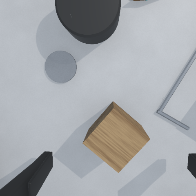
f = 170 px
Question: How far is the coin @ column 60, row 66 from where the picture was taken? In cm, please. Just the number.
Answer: 13.4

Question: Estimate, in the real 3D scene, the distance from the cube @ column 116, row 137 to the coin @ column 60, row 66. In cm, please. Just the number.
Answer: 7.0

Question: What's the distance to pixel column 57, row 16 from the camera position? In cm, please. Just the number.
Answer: 13.2

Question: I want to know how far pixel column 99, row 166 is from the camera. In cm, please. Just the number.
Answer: 14.5

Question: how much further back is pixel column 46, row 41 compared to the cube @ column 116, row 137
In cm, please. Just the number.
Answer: 2.7

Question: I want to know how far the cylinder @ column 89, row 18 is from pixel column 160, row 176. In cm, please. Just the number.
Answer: 13.6

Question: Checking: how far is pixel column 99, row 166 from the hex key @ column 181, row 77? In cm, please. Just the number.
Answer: 10.0

